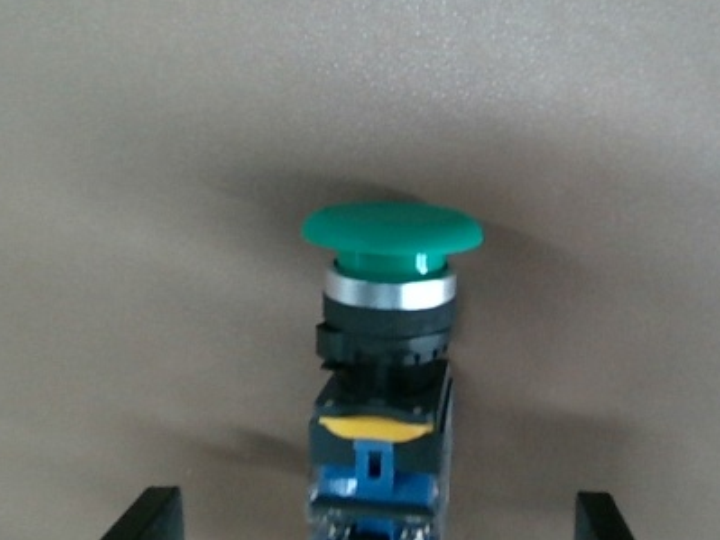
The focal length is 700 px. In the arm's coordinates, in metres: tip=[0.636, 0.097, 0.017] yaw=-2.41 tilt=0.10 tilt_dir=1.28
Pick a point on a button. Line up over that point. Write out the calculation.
Button: at (388, 362)
Where the gripper would land: (386, 511)
Offset right in the picture ≈ 0.003 m
Offset up in the picture ≈ 0.039 m
Picture right, in the arm's axes = (cos(yaw), sin(yaw)) = (cos(-2.41), sin(-2.41)) = (-0.744, -0.668)
Picture up, in the arm's axes = (-sin(yaw), cos(yaw)) = (0.668, -0.744)
Move = offset right × picture right + offset up × picture up = 0.003 × (-0.744, -0.668) + 0.039 × (0.668, -0.744) = (0.024, -0.031) m
New position = tip + move = (0.636, 0.097) + (0.024, -0.031) = (0.660, 0.066) m
Distance to move = √(0.024² + (-0.031)²) = 0.039 m
Lined up already (within 0.02 m)? 0.039 ≥ 0.02, so no
